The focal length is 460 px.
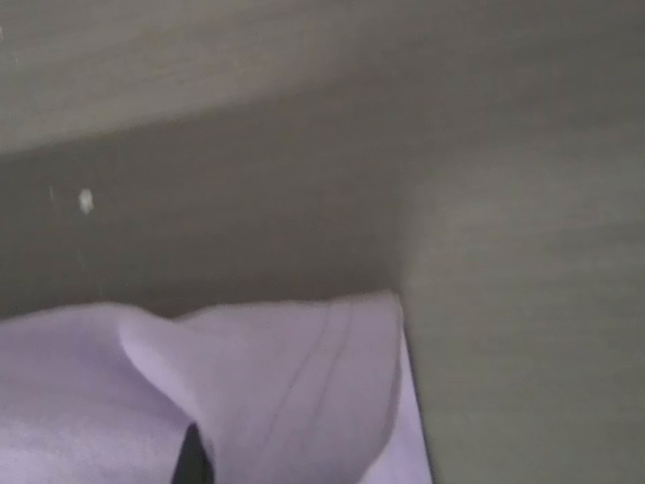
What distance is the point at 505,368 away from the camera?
7.05 inches

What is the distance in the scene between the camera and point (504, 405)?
0.179 meters

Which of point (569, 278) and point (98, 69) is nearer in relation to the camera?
point (569, 278)

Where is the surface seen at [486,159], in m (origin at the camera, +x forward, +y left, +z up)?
(0.180, -0.058, 0.029)

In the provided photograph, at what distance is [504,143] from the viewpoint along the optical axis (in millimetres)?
180

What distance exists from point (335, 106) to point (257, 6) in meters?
0.056

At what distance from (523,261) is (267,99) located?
113mm

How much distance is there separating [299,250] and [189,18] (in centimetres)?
11.1

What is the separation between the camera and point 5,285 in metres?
0.206

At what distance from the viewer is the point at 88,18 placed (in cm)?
20.2

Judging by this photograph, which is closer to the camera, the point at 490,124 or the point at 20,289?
the point at 490,124

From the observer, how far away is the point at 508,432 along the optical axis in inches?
7.05

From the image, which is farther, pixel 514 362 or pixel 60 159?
pixel 60 159

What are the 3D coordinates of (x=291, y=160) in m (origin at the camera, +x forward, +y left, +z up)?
(0.189, 0.014, 0.032)

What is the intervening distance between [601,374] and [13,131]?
265mm

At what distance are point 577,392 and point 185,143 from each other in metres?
0.171

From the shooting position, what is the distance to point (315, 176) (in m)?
0.188

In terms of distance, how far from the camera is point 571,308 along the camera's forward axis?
0.177 meters

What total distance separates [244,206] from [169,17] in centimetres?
9.1

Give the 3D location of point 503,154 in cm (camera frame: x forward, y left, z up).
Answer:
(18.0, -6.4, 3.1)

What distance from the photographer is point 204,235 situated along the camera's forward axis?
193 mm
